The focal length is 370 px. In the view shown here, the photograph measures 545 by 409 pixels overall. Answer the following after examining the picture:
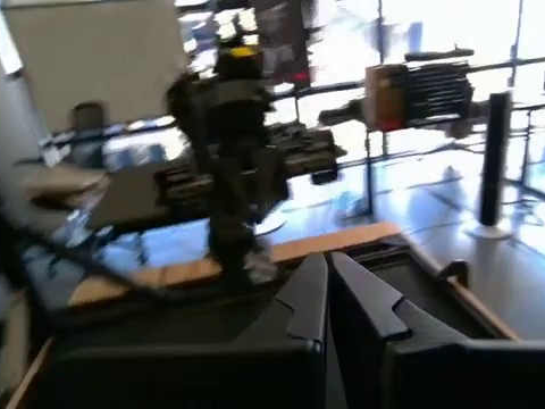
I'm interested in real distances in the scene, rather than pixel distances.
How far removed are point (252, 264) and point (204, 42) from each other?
3052 millimetres

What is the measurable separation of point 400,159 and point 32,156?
3.549m

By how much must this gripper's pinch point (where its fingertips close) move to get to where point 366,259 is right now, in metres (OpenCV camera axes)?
(0.182, 0.099, 0.669)

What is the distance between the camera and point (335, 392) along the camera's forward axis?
505mm

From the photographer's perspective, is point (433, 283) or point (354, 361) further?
point (433, 283)

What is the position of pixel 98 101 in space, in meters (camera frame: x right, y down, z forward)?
(-1.371, -0.811, 3.007)

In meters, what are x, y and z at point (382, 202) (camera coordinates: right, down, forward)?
(0.993, -0.015, 3.284)

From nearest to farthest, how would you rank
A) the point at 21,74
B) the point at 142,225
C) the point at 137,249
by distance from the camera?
the point at 142,225
the point at 137,249
the point at 21,74

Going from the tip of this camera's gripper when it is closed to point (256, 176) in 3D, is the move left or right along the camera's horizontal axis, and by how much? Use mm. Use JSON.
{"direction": "left", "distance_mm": 33}

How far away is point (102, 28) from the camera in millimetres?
3136

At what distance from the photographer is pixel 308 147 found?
1.212 ft

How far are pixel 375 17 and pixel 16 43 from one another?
3006 millimetres

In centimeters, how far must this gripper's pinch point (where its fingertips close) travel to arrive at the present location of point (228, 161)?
26.2

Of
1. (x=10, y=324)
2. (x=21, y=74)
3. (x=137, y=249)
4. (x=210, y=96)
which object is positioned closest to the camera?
(x=210, y=96)

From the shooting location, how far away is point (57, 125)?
3215mm

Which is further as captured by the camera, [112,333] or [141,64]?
[141,64]

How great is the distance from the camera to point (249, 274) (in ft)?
2.491

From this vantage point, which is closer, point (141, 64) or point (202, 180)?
point (202, 180)

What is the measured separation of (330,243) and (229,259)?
266mm

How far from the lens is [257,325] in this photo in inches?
2.50

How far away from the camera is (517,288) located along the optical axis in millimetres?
1923

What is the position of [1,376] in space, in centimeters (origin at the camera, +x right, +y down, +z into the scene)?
(-45.3, 28.9, 64.7)

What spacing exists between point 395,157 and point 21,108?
138.90 inches

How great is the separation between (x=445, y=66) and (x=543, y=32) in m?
2.502

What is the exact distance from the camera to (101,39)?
3148 mm

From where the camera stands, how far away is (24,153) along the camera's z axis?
3.250m

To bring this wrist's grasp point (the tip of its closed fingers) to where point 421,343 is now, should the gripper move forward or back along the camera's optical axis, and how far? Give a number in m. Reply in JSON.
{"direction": "back", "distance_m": 0.052}
